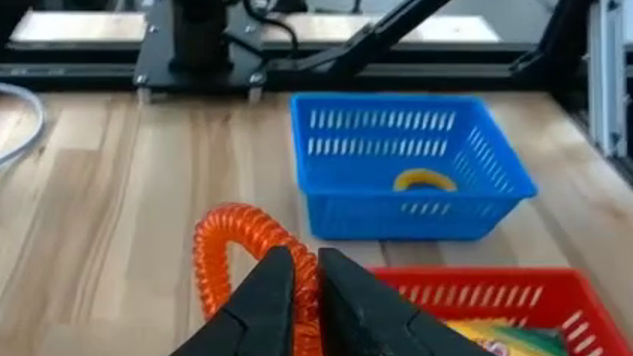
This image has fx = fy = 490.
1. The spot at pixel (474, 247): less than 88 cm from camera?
Yep.
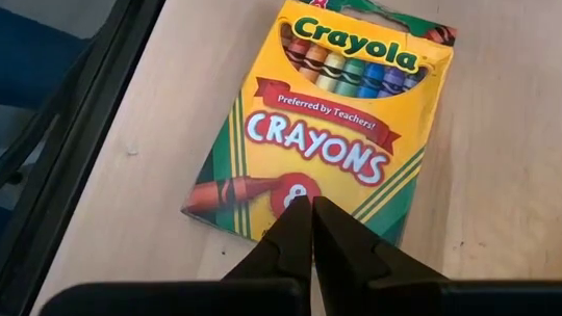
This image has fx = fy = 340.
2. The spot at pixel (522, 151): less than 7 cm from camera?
Nope.
